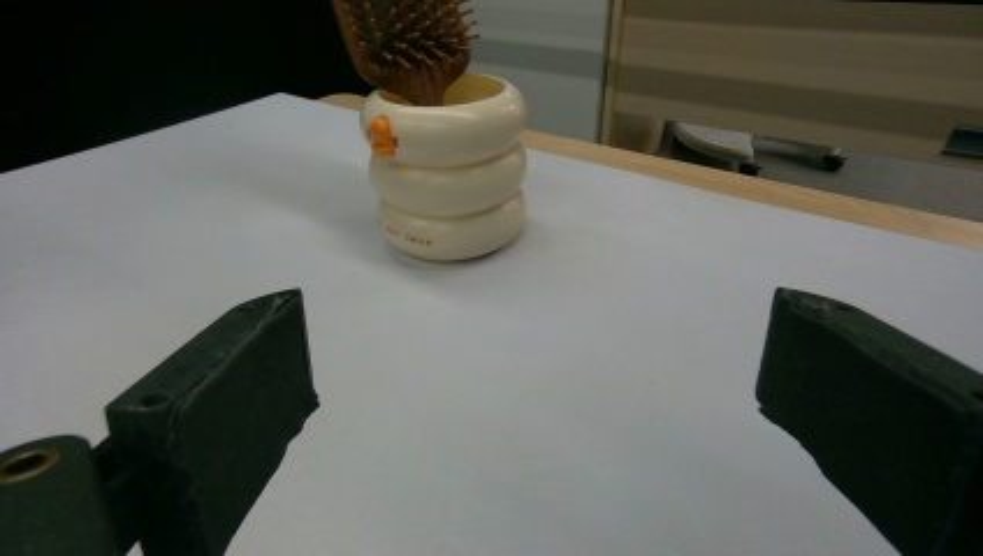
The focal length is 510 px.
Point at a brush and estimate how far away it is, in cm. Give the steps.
Location: (409, 42)
Edge pixels: (348, 52), (469, 52)
Size in the image = 469 - 348 = 121 px
Actual size: about 7.3 cm
Distance from the camera = focal length * actual size / size in the image = 510 * 7.3 / 121 = 30.8 cm
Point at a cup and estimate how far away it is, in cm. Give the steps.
Location: (446, 167)
Edge pixels: (440, 103), (469, 258)
Size in the image = sqrt((469 - 440)^2 + (258 - 103)^2) = 158 px
Actual size: about 9.5 cm
Distance from the camera = focal length * actual size / size in the image = 510 * 9.5 / 158 = 30.7 cm
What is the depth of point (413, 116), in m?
0.273
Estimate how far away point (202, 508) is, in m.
0.062
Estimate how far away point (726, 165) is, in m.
1.889
